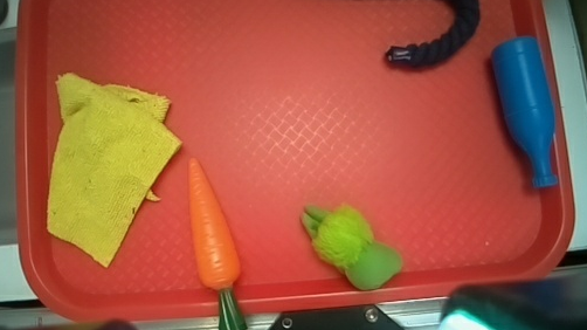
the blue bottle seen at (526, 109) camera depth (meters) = 0.277
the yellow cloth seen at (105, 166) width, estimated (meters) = 0.081
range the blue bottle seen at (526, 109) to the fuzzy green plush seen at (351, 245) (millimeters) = 166
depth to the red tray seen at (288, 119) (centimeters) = 29.3
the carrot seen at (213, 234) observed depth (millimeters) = 266
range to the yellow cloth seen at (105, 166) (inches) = 10.7
